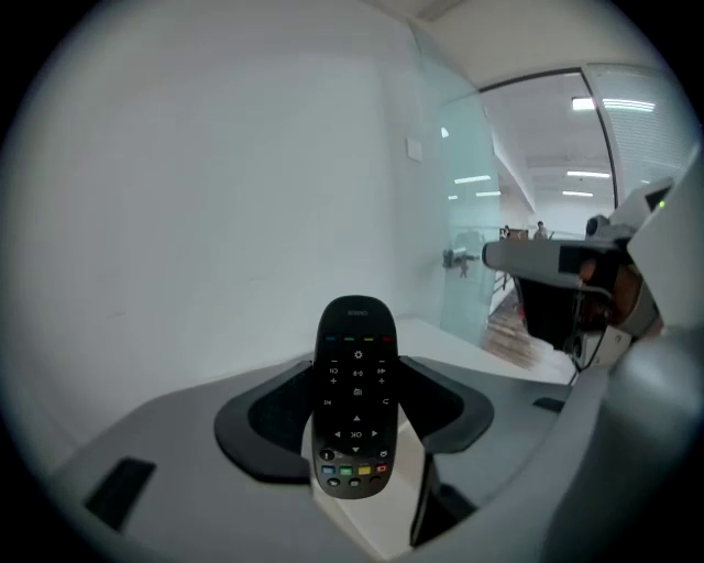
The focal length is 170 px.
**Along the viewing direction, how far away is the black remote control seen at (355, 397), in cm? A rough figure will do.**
approx. 8 centimetres

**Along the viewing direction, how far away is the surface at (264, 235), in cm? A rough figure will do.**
approx. 38 centimetres

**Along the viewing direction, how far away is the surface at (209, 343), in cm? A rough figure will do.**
approx. 35 centimetres

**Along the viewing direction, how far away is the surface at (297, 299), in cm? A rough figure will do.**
approx. 46 centimetres

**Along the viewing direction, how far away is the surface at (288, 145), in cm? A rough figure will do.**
approx. 35 centimetres

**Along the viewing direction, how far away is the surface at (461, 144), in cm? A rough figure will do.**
approx. 61 centimetres

